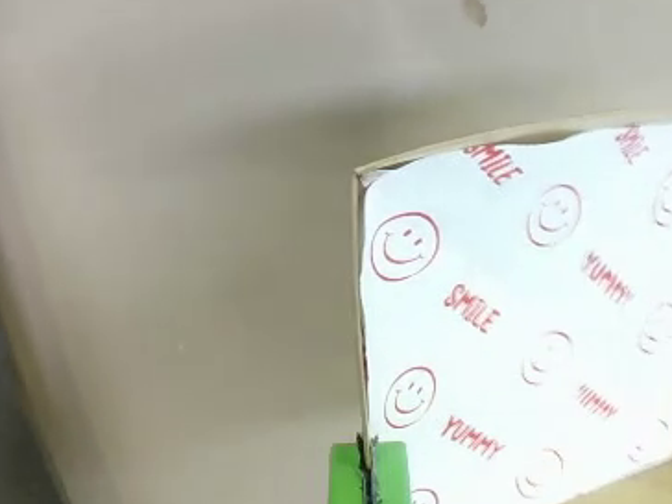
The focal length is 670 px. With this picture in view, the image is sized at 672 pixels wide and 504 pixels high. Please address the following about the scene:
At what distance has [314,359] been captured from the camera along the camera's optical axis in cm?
33.3

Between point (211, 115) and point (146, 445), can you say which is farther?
point (146, 445)

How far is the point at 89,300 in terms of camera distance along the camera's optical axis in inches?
12.32

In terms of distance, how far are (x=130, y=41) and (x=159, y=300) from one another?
0.406 ft

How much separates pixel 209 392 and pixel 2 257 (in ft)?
0.409

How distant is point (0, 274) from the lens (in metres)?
0.305

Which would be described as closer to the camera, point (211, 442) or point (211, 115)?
point (211, 115)

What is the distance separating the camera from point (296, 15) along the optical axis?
296mm

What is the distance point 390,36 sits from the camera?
303 millimetres

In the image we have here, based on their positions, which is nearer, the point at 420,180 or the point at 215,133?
the point at 420,180

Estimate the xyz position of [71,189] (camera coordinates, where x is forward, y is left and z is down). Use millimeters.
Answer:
(301, 126, -30)

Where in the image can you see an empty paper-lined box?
(565, 327)

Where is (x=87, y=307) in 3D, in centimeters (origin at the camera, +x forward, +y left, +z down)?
(31.4, 12.2, 2.6)

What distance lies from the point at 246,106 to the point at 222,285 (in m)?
0.086

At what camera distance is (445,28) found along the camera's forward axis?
0.999 feet

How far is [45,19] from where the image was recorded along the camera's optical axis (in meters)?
0.281

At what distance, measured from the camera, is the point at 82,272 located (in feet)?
1.016

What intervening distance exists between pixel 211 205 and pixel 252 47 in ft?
0.250
